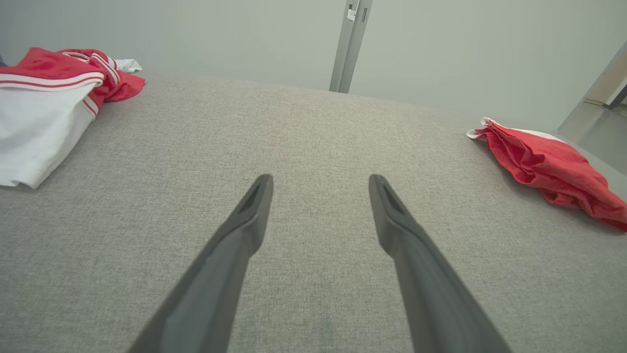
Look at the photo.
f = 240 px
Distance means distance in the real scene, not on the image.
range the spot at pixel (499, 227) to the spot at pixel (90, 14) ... 99.6 centimeters
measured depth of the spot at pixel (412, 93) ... 83.9 centimeters
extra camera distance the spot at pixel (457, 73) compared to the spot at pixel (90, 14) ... 19.9 centimeters
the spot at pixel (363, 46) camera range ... 73.1 centimeters
